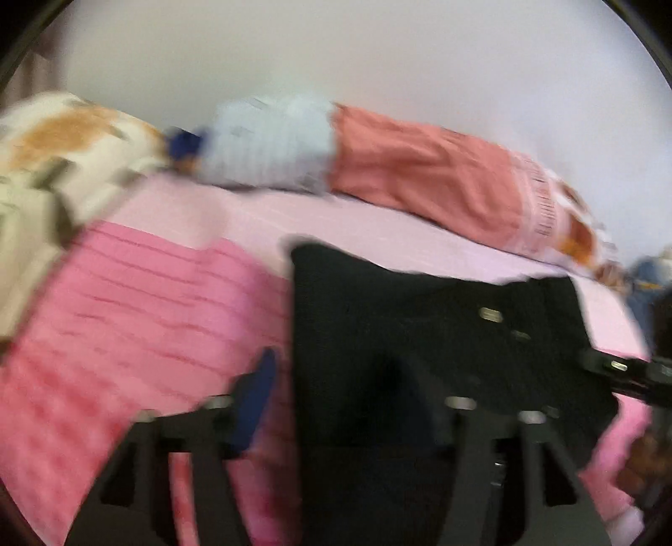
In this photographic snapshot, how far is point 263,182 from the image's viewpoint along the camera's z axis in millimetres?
272

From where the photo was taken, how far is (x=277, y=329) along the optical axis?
0.160 meters

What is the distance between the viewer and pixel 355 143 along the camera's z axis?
26.2 cm

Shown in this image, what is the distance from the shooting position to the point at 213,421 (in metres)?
0.068

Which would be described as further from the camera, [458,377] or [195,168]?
[195,168]

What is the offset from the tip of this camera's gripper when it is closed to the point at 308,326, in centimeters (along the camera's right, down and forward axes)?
(-1.5, -1.3, 0.6)

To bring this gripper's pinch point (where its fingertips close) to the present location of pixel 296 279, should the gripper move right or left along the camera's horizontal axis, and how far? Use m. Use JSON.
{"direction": "left", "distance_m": 0.024}

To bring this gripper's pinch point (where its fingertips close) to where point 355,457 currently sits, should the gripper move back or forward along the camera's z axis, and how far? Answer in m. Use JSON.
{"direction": "back", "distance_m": 0.036}

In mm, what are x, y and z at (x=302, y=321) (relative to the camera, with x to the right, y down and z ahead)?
(-18, 20, 139)

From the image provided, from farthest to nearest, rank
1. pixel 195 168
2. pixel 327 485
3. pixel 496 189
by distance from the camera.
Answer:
pixel 496 189, pixel 195 168, pixel 327 485

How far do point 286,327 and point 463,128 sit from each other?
0.440 meters

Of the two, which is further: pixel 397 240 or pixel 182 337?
pixel 397 240

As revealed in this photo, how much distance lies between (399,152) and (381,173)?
0.117 feet

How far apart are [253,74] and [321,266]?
388 millimetres

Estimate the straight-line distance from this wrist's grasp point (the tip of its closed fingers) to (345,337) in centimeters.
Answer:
1.0

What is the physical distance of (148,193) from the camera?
21.8 centimetres

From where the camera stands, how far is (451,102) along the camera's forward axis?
32.5cm

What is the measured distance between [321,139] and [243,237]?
0.146m

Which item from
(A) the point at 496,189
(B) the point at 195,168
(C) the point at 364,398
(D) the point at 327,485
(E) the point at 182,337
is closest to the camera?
(D) the point at 327,485

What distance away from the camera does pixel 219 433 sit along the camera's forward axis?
0.063 meters

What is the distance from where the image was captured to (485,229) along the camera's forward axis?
31.5 centimetres

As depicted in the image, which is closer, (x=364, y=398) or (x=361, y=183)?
(x=364, y=398)

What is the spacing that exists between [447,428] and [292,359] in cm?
8.4

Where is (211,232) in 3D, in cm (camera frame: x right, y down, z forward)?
(-11.1, -4.6, 20.7)

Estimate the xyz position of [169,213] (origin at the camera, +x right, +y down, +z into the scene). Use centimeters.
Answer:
(-16.4, -7.0, 21.0)

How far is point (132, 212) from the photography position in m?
0.195

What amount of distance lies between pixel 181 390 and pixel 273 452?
61mm
